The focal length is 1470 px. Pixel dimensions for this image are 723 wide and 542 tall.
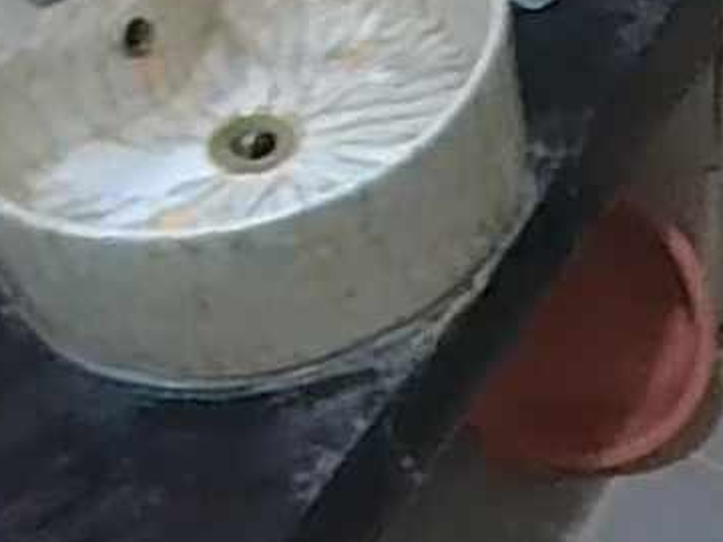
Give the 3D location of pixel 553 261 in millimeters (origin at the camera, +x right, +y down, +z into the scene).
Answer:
(149, -7, 1139)

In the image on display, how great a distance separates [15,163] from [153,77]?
4.69 inches

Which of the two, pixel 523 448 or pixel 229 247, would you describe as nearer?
pixel 229 247

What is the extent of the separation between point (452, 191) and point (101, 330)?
0.256m

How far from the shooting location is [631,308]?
5.157ft

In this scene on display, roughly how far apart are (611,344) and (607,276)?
0.252 ft

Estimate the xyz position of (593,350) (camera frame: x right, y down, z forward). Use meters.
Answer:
(0.252, 0.087, 1.591)

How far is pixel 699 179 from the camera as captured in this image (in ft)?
5.031

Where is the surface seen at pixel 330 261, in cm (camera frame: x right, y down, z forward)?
(-1.9, -0.6, 96.1)

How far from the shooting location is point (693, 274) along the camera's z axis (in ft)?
5.058

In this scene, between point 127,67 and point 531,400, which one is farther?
point 531,400

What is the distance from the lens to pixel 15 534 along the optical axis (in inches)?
37.93

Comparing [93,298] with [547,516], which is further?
[547,516]

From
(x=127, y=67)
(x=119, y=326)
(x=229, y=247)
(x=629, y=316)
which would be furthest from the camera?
(x=629, y=316)

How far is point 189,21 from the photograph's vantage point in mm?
1168

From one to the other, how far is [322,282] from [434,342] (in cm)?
9.9

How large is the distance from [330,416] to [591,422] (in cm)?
68.4

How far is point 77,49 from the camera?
111.7 centimetres

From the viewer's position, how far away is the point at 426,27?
3.820 feet

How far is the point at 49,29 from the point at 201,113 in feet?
0.430

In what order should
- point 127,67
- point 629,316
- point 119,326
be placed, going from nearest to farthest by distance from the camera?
point 119,326, point 127,67, point 629,316

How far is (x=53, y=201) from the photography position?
1094 mm

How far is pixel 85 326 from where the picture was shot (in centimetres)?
103.4
